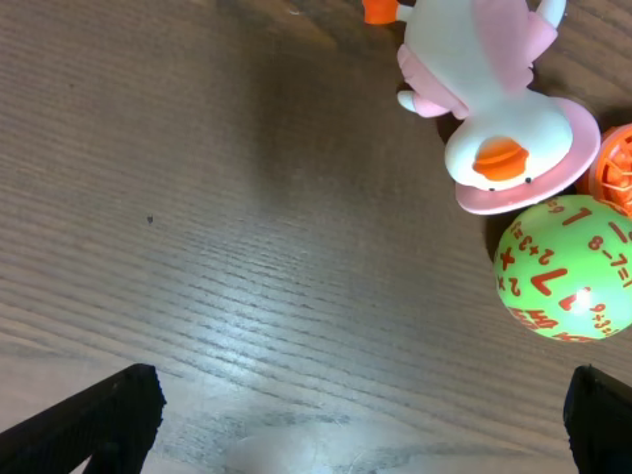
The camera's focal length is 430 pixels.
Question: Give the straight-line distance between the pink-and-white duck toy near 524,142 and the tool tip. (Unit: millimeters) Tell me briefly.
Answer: 121 millimeters.

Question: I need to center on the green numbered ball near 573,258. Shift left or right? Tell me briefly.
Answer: right

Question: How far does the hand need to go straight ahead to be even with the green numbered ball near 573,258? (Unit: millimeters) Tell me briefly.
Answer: Still 75 millimeters.

